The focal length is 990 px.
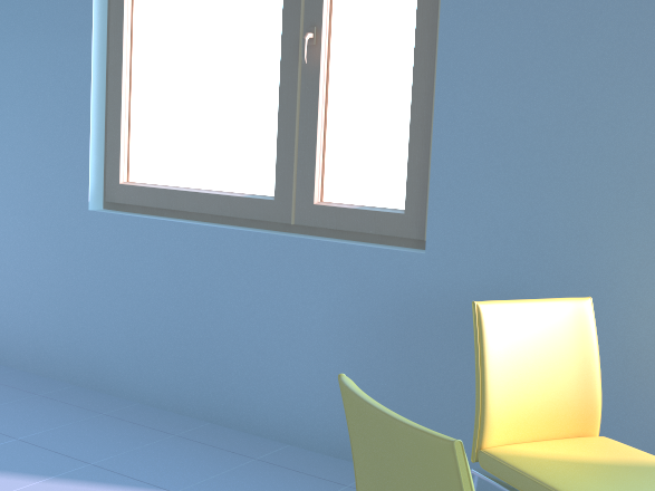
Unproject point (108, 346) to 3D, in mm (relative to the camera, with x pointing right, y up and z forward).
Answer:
(-850, -393, 3826)

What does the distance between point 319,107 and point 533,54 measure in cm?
78

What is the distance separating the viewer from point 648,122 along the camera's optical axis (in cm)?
263

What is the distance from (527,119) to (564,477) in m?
1.10

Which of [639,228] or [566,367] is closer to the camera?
[566,367]

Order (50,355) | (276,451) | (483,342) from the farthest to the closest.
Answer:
(50,355)
(276,451)
(483,342)

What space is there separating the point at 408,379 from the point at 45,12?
2.08m

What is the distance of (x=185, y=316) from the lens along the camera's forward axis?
3.59 m

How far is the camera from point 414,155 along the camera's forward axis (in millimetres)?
3083

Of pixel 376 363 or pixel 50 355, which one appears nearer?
pixel 376 363

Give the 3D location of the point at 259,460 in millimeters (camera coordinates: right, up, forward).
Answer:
(-221, -696, 3211)

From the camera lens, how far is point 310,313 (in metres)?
3.28

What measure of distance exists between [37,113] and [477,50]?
193 centimetres

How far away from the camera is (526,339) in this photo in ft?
7.75

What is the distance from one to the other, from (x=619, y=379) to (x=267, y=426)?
4.09 feet

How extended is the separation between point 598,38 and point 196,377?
1825 mm

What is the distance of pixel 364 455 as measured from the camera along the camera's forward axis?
5.04 feet

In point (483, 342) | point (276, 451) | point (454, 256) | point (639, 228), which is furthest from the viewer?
point (276, 451)

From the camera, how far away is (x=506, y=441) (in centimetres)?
234

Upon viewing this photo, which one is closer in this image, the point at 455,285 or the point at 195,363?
the point at 455,285

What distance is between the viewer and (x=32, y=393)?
381 centimetres

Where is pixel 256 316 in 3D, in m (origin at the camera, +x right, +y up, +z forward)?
(-0.25, -0.24, 3.41)

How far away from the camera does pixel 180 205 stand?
11.9 ft
